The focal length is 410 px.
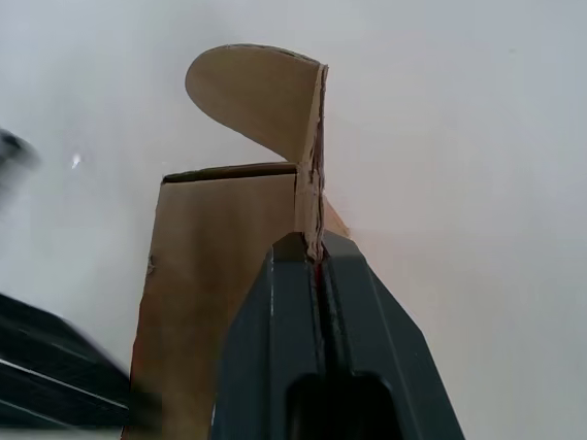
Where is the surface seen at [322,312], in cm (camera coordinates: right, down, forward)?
(0.5, 1.5, 6.5)

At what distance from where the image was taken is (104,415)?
10.7 cm

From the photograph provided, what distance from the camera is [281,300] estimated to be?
65 millimetres

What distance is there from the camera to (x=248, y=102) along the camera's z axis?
11.2 centimetres

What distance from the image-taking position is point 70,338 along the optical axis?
11.0cm

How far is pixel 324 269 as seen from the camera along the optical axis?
0.237 feet

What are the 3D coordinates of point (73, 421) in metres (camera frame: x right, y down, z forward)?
(-0.056, 0.051, 0.103)

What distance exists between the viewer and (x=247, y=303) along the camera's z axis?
0.069m

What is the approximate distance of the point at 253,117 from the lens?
114 mm

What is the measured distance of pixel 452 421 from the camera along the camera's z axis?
2.25 inches

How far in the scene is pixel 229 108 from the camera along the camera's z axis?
116mm

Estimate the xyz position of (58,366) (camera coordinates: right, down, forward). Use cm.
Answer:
(-6.1, 3.8, 10.6)
